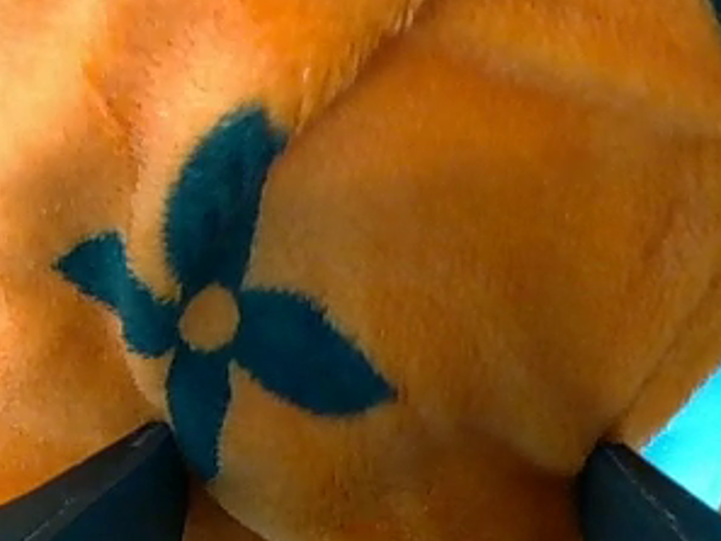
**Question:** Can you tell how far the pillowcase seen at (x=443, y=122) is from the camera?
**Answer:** 4.6 in

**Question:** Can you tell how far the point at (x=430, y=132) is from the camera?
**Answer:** 4.6 in

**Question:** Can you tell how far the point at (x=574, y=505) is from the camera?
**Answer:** 5.4 in

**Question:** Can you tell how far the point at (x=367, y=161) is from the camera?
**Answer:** 4.6 in

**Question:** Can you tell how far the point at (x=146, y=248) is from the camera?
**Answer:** 4.7 in

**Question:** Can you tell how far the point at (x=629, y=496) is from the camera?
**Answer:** 4.5 in

